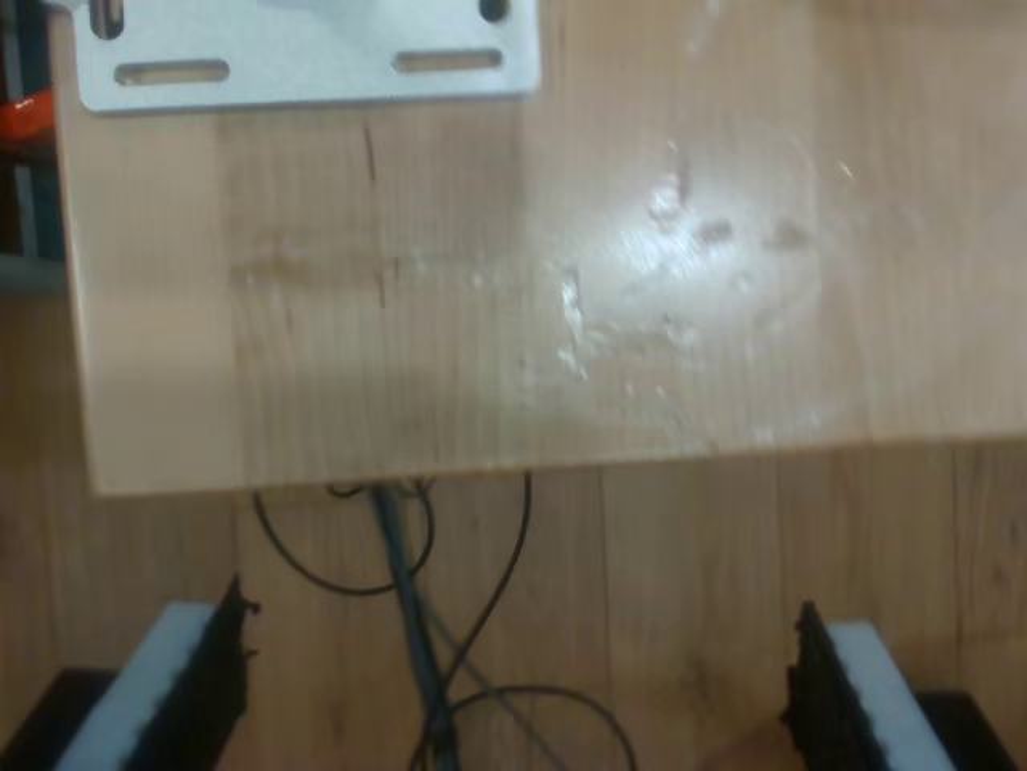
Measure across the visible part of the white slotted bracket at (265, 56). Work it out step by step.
Actual span ~ 12.5 cm
Edge pixels: (76, 56), (539, 56)
Apparent span = 539 - 76 = 463 px
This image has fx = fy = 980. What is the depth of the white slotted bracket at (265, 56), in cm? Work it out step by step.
Distance from the camera = focal length * actual span / apparent span = 980 * 12.5 / 463 = 26.5 cm
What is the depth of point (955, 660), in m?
1.183
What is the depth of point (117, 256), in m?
0.275
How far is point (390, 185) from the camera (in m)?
0.280
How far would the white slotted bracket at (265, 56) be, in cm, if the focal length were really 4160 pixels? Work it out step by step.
Distance from the camera = focal length * actual span / apparent span = 4160 * 12.5 / 463 = 112.3 cm
